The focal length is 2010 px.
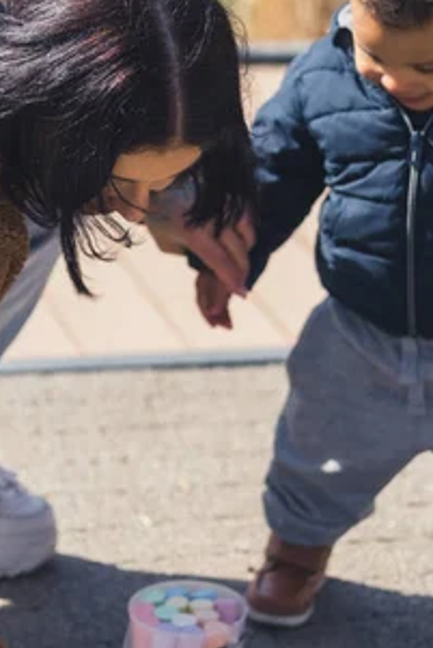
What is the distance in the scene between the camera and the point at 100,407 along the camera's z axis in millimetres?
3845

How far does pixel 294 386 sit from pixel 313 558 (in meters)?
0.29

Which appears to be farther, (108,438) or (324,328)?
(108,438)

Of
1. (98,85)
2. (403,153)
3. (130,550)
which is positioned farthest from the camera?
(130,550)

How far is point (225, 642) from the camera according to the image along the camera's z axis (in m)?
2.89

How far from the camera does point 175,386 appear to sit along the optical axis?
3946 millimetres

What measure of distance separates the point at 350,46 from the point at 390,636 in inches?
37.3

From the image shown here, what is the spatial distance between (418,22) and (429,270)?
401 millimetres

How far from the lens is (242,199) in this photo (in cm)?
284

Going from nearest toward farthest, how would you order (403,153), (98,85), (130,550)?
(98,85) → (403,153) → (130,550)

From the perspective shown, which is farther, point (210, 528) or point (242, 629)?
point (210, 528)

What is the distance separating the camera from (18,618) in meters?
3.18

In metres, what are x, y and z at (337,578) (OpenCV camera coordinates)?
(0.20, 0.42, 3.35)

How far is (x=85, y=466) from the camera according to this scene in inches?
144

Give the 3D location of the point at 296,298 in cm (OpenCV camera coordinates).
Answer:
(17, -6, 433)

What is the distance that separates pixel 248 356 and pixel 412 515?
0.64 meters

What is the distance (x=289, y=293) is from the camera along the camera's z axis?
4.34 metres

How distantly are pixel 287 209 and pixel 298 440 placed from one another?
0.36m

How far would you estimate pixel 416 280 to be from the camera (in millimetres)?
2908

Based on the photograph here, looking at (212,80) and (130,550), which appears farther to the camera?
(130,550)

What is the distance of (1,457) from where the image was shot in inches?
144

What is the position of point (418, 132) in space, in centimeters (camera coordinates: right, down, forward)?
(29, -27, 286)

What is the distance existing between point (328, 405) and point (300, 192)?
33cm
